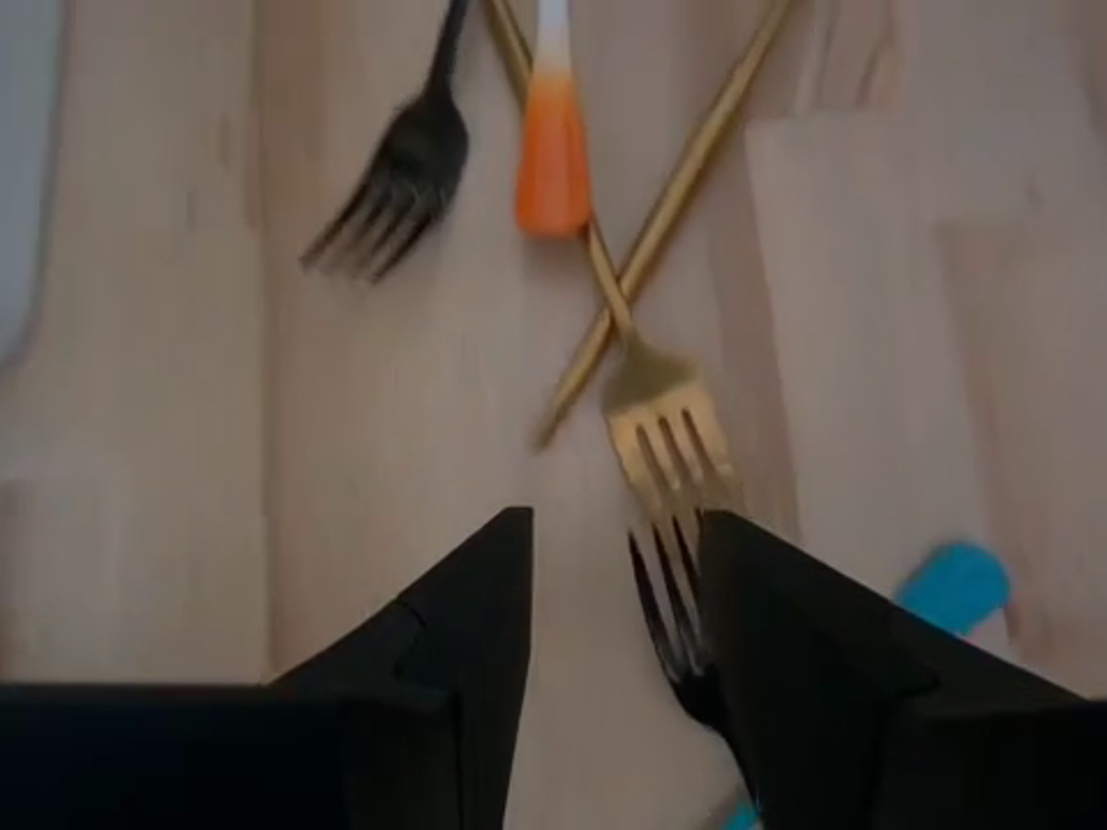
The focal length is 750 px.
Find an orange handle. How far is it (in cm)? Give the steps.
Location: (552, 157)
Opposite edges: (524, 118), (582, 118)
Span in pixels = 582 - 524 = 58 px
Actual span ~ 1.5 cm
Distance = focal length * actual span / span in pixels = 750 * 1.5 / 58 = 19.4 cm
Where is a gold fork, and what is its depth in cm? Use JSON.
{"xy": [669, 439], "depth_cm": 19.2}
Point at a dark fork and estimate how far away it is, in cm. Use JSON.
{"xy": [676, 623], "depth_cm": 18.4}
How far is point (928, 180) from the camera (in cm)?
20.0
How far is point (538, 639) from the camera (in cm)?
18.8
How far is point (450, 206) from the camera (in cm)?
20.9
